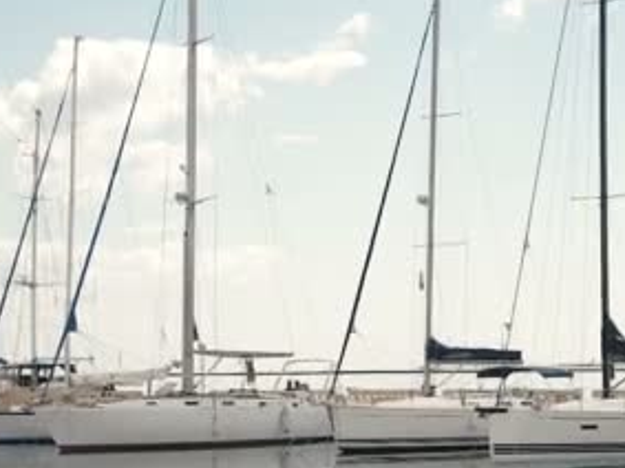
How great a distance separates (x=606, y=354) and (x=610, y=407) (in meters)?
1.99

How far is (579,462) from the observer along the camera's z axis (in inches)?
1579

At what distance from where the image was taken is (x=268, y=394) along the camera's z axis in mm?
53690

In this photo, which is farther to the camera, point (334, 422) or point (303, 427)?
point (303, 427)

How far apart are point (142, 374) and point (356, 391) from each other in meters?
10.8

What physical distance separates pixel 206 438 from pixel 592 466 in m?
15.0

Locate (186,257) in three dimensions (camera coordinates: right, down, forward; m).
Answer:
(-4.23, 0.78, 49.45)

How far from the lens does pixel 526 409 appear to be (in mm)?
40548

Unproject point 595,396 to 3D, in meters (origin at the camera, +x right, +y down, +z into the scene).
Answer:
(8.40, 4.83, 43.66)

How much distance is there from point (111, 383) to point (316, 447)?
35.3ft

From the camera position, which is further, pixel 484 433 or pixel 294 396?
pixel 294 396

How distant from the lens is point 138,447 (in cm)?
4782

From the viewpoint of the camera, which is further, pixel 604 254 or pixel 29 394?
pixel 29 394

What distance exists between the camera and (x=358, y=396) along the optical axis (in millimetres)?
52553

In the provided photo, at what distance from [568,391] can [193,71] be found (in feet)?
54.1

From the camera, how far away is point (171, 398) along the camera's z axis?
48862 mm

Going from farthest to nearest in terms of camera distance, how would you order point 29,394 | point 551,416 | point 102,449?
point 29,394
point 102,449
point 551,416

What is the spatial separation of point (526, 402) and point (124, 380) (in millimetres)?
20384

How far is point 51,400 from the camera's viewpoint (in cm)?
5297

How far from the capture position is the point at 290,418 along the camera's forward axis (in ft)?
172

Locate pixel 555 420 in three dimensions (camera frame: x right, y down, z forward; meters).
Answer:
(6.68, 5.14, 40.42)

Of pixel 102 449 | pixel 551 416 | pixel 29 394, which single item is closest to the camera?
pixel 551 416

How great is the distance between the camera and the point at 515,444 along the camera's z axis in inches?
1575
